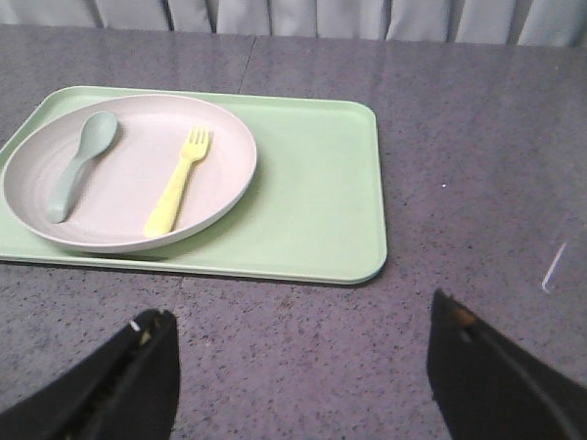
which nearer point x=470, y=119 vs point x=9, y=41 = point x=470, y=119
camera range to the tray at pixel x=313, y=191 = 0.458 meters
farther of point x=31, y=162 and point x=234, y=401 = point x=31, y=162
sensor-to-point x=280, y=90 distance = 0.596 meters
